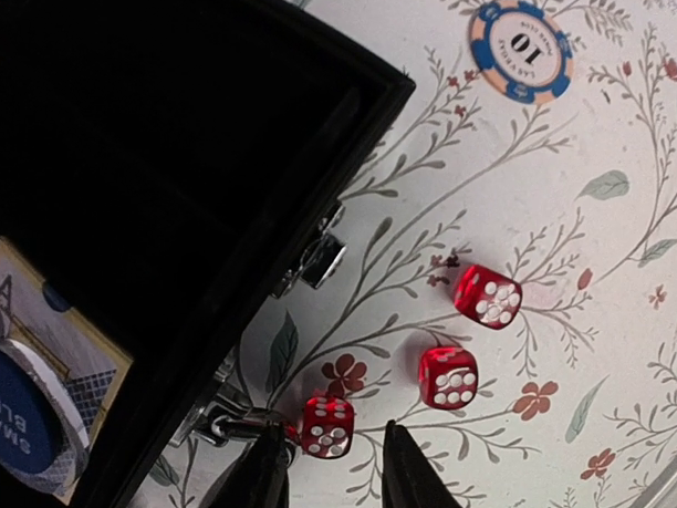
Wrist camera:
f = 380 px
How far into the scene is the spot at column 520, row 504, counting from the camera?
~12.9 cm

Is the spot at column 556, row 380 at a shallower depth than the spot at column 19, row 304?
no

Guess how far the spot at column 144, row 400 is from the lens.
~8.3 cm

